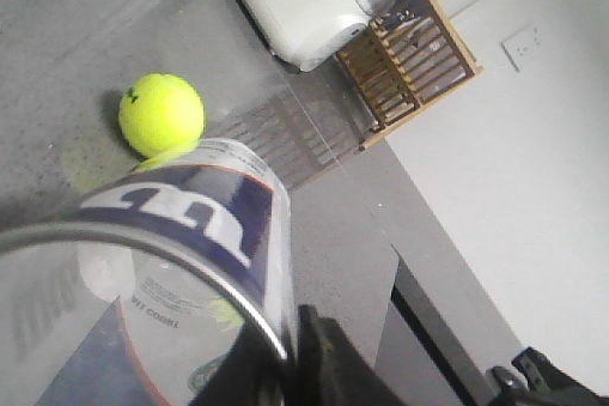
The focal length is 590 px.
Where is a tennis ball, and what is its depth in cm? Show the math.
Location: (160, 108)
Edge pixels: (123, 134), (198, 97)
Apparent size = sqrt((198 - 123)**2 + (134 - 97)**2) = 84 px
Physical size ~ 6.4 cm
Distance from the camera = focal length * physical size / apparent size = 590 * 6.4 / 84 = 45.0 cm
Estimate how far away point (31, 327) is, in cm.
14.1
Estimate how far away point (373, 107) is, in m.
1.345
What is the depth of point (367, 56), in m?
1.310
